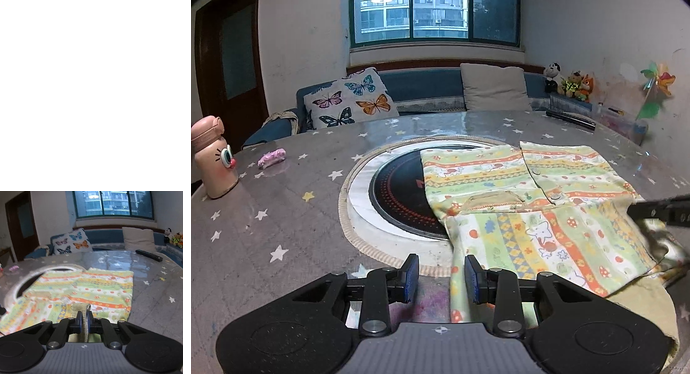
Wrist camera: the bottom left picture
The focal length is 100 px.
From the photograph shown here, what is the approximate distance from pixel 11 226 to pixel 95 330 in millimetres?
3034

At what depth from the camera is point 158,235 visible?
1.541 metres

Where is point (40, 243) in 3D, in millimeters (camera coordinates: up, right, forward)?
(888, -1107, 2005)

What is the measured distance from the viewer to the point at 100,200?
2018 millimetres

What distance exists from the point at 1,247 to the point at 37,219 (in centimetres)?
150.4

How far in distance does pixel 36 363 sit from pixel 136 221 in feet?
9.157

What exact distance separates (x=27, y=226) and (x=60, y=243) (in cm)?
139.8

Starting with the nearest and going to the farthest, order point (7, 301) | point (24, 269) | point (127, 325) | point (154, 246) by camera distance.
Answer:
point (127, 325)
point (7, 301)
point (24, 269)
point (154, 246)

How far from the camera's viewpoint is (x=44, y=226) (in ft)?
5.939

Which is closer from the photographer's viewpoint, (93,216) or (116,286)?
(116,286)

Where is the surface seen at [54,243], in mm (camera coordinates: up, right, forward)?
(699, -630, 1656)

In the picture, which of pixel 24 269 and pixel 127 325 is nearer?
pixel 127 325

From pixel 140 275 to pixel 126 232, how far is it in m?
1.557

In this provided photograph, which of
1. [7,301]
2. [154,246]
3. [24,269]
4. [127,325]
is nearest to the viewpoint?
[127,325]

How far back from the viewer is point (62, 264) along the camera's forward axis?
47.1cm

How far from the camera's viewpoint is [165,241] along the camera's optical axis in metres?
1.534

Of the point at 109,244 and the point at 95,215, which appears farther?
the point at 95,215

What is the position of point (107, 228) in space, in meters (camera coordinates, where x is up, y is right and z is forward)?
(0.979, 0.298, 1.720)

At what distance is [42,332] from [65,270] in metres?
0.361

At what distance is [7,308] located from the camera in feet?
0.765

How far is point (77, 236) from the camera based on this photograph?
63.50 inches

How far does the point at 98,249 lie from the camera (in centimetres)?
173.2

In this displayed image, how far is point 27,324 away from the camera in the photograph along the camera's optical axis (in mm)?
161
